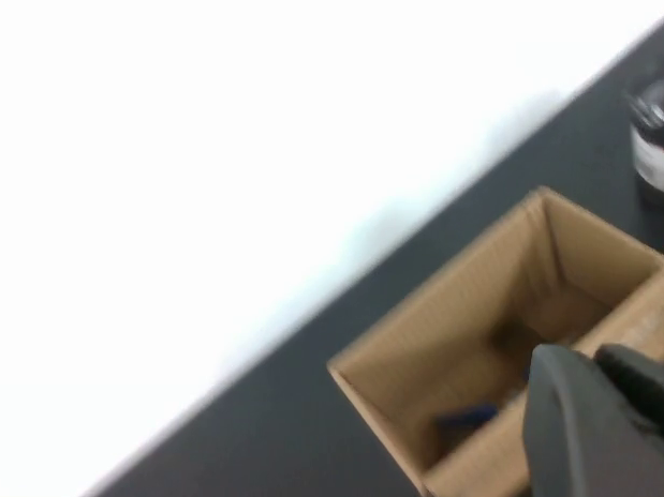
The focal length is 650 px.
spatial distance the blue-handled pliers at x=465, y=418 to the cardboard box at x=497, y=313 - 3.3 inches
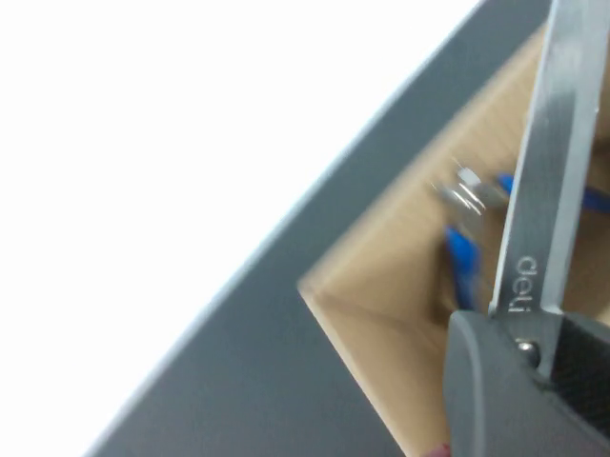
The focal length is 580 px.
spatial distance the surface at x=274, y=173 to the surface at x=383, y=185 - 5.0 inches
